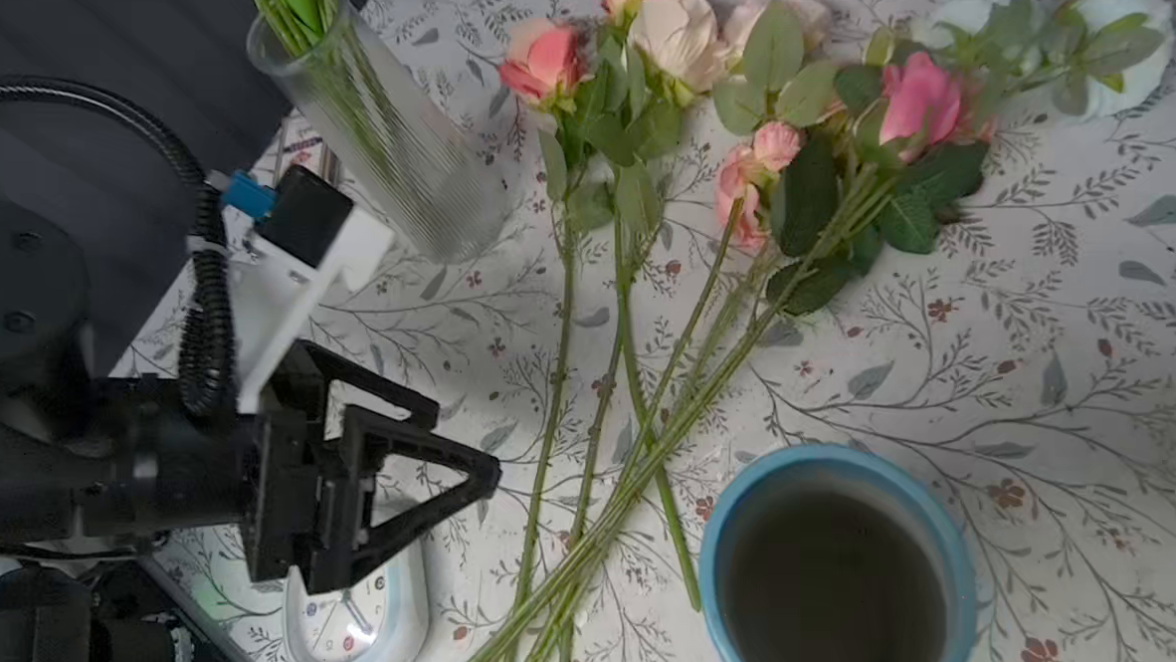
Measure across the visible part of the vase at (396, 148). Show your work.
Physical size ≈ 18.7 cm
Endpoints: (309, 51), (486, 249)
Size in pixels = √((486 − 309)² + (249 − 51)²) = 266 px
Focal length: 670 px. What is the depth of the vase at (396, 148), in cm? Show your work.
Depth = focal length × physical size ÷ size in pixels = 670 × 18.7 ÷ 266 = 47.1 cm
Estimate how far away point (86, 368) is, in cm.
21.4
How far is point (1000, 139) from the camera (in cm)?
43.7
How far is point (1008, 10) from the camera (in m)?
0.40
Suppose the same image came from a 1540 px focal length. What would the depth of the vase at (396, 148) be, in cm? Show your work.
Depth = focal length × physical size ÷ size in pixels = 1540 × 18.7 ÷ 266 = 108.3 cm
